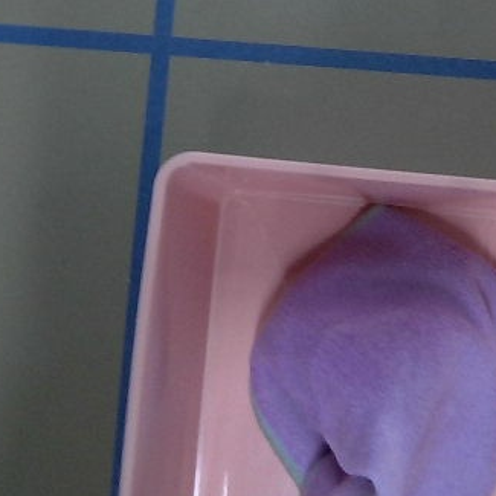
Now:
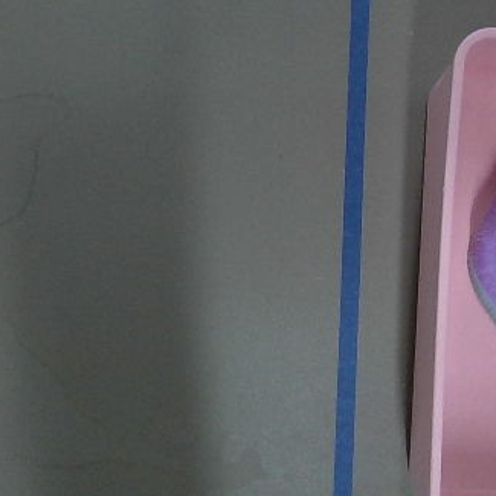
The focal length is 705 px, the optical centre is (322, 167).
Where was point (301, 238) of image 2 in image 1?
[78, 348]
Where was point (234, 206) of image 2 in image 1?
[11, 311]
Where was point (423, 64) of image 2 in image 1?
hidden
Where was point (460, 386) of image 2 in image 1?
out of view
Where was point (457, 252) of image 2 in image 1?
[238, 372]
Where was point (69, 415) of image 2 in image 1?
out of view
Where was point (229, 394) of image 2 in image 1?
out of view
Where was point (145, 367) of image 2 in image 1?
out of view
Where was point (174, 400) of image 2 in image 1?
out of view
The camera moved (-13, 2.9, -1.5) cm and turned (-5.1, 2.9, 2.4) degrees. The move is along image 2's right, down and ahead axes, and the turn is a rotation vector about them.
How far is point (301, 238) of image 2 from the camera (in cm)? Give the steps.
In image 1: (78, 348)
Lens distortion: small
Without the rotation = (78, 348) rotated by (5.1, -2.9, -2.4) degrees = (49, 296)
Shift in x = 49 - 301 = -252 px
Pixels from centre = 49 - 322 = -273 px
Depth = (focal length * move right - pixels from centre * move ahead) / shift = (705 * (-13) - (-273) * (-1.5)) / (-252) = (-9165 - 409.5) / (-252) = -9574.5 / (-252) = 38.0 cm
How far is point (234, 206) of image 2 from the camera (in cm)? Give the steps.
In image 1: (11, 311)
Lens distortion: small
Without the rotation = (11, 311) rotated by (5.1, -2.9, -2.4) degrees = (-22, 263)
Shift in x = -22 - 234 = -256 px
Pixels from centre = -22 - 322 = -344 px
Depth = (focal length * move right - pixels from centre * move ahead) / shift = (705 * (-13) - (-344) * (-1.5)) / (-256) = (-9165 - 516) / (-256) = -9681 / (-256) = 37.8 cm
